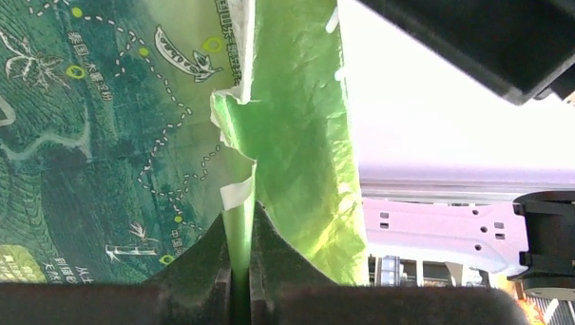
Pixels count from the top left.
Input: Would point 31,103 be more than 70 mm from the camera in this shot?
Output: Yes
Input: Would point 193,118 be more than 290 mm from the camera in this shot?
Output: No
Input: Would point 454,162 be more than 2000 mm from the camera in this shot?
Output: No
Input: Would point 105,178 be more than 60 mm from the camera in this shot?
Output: Yes
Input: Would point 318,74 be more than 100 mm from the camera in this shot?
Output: Yes
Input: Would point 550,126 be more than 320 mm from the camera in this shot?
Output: Yes
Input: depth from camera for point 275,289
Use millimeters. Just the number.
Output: 72
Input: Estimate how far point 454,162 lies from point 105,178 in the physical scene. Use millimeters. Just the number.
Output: 715
